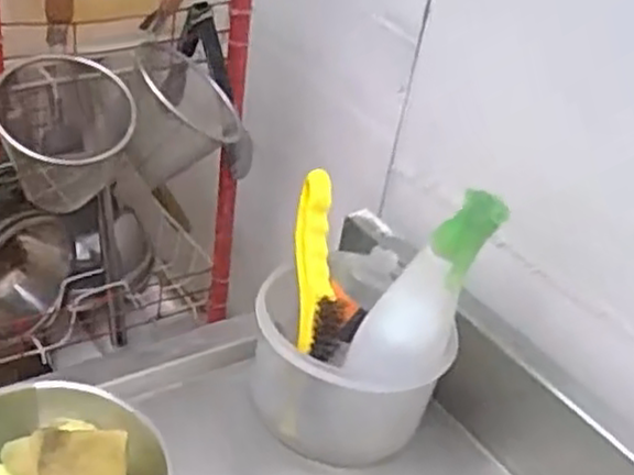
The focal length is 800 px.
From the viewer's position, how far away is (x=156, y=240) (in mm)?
1238

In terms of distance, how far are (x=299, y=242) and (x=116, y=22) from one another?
0.308 metres

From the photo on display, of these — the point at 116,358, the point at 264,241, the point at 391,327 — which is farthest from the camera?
the point at 264,241

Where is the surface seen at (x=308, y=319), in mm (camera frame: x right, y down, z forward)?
(-9, 76, 742)

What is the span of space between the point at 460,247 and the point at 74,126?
1.529 feet

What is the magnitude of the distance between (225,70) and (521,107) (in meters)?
0.338

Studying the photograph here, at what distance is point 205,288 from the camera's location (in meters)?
1.133

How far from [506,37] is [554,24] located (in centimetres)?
4.9

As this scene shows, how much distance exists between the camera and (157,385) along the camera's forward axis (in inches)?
31.08

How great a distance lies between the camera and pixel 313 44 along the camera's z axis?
109.4 cm

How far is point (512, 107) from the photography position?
0.887 m

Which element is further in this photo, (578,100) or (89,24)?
(578,100)

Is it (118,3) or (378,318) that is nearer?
(378,318)

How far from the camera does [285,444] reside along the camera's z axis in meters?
0.755

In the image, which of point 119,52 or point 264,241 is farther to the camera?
point 264,241

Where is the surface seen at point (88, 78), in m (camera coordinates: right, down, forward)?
(-0.248, -0.173, 0.854)

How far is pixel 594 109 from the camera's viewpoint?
3.056 ft

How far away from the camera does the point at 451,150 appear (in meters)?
0.926

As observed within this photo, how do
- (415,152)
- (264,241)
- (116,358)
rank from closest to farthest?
(116,358)
(415,152)
(264,241)

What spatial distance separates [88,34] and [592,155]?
1.825 ft

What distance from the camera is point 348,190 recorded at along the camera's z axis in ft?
3.987

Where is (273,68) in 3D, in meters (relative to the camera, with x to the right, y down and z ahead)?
(-0.063, -0.231, 1.117)

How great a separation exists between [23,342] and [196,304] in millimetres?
262
